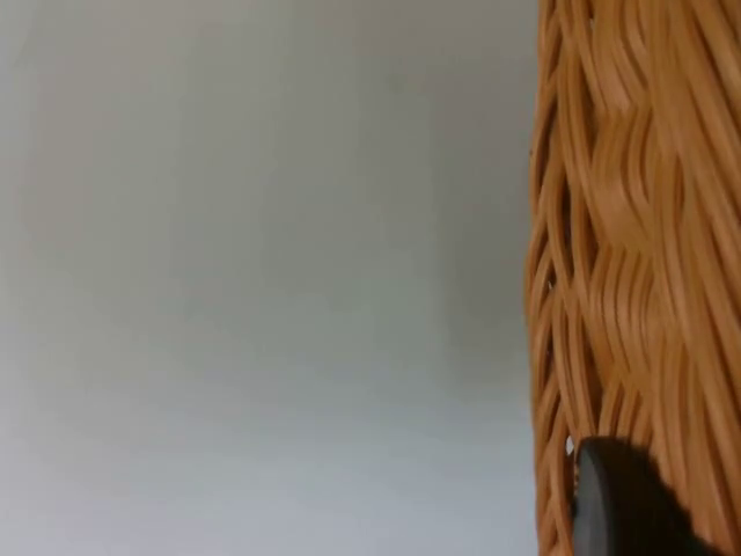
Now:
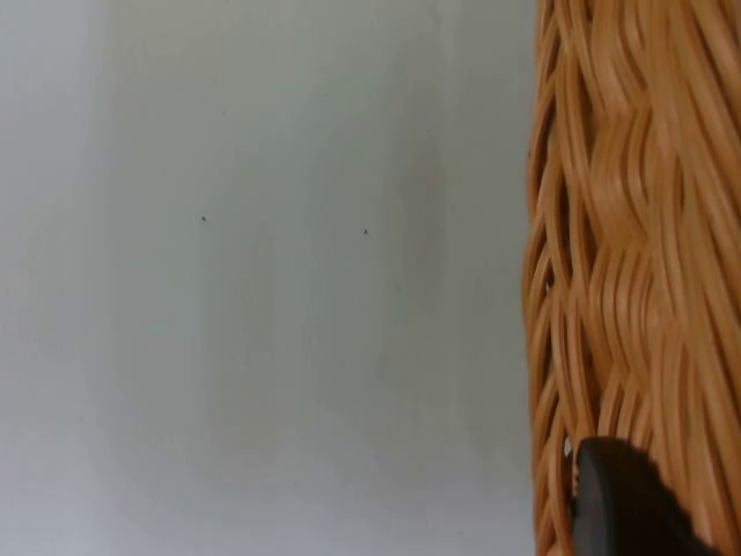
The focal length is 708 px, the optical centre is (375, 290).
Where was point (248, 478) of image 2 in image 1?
[265, 454]
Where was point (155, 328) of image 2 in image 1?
[176, 319]
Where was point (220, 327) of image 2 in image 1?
[237, 315]
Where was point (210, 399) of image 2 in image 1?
[229, 383]
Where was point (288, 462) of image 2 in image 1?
[303, 438]
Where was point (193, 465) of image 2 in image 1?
[215, 443]
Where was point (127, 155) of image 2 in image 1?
[144, 152]
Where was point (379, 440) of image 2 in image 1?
[387, 414]
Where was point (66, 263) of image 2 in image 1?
[90, 261]
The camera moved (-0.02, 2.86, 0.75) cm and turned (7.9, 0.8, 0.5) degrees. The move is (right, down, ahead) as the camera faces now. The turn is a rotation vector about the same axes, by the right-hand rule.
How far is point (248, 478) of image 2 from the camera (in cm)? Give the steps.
In image 1: (265, 454)
Lens distortion: small
Corrected for the turn = (265, 454) rotated by (-7.9, -0.8, -0.5) degrees = (252, 563)
Shift in y = 563 − 478 = 85 px
Pixels from centre = 563 − 290 = 273 px
Depth = (focal length × move down − pixels from centre × move ahead) ÷ shift = (708 × 2.86 − 273 × 0.75) ÷ 85 = (2024.88 − 204.75) ÷ 85 = 1820.13 ÷ 85 = 21.4 cm
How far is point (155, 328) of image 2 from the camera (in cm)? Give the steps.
In image 1: (176, 319)
Lens distortion: small
Corrected for the turn = (176, 319) rotated by (-7.9, -0.8, -0.5) degrees = (163, 420)
Shift in y = 420 − 328 = 92 px
Pixels from centre = 420 − 290 = 130 px
Depth = (focal length × move down − pixels from centre × move ahead) ÷ shift = (708 × 2.86 − 130 × 0.75) ÷ 92 = (2024.88 − 97.5) ÷ 92 = 1927.38 ÷ 92 = 20.9 cm
